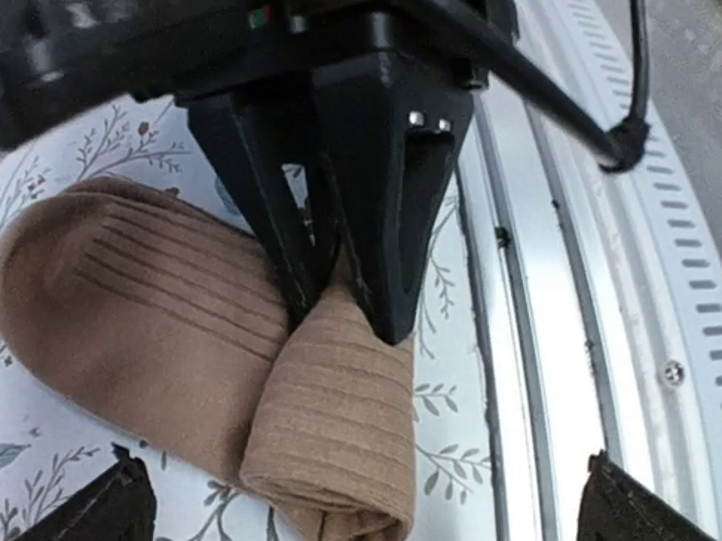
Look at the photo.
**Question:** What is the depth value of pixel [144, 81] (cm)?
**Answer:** I'd estimate 6.5cm.

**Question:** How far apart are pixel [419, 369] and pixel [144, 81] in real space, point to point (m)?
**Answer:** Around 0.132m.

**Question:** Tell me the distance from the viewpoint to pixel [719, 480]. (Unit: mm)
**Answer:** Estimated at 152mm.

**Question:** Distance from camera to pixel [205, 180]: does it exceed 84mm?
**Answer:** Yes

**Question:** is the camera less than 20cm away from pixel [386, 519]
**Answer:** Yes

